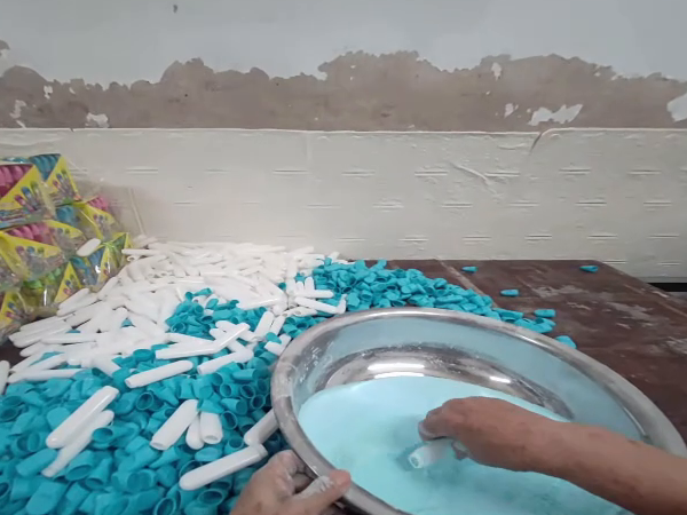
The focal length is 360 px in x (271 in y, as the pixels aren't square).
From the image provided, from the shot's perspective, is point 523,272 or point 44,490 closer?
point 44,490

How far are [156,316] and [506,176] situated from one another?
856 mm

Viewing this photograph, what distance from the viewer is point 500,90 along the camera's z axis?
0.831 meters

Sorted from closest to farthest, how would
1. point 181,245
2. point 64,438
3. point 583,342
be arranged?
point 64,438, point 583,342, point 181,245

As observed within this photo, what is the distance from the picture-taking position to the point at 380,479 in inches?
11.70

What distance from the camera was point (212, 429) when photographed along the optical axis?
32.4 cm

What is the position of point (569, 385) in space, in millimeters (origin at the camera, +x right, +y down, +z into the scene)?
(254, 195, 422)

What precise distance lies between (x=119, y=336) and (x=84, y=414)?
0.215m

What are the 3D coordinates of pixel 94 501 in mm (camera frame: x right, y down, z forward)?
(-214, 280, 240)

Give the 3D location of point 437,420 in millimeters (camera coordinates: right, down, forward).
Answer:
(86, 199, 315)

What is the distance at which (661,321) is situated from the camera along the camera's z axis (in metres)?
0.782

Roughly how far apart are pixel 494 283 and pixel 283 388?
69.9cm

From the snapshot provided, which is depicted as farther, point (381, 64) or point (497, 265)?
point (497, 265)

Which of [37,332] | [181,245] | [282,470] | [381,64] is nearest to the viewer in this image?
[282,470]

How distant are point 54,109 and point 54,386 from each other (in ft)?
2.318

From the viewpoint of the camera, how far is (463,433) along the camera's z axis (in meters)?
0.286

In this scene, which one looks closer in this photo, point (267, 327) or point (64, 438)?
point (64, 438)

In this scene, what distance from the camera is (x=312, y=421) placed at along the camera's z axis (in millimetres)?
365

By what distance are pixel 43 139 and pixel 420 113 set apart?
2.533 feet

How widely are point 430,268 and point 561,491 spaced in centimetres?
71.2

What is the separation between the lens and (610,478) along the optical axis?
22.8 cm

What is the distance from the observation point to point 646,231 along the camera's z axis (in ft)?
3.624

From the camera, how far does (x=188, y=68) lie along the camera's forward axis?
0.701 meters
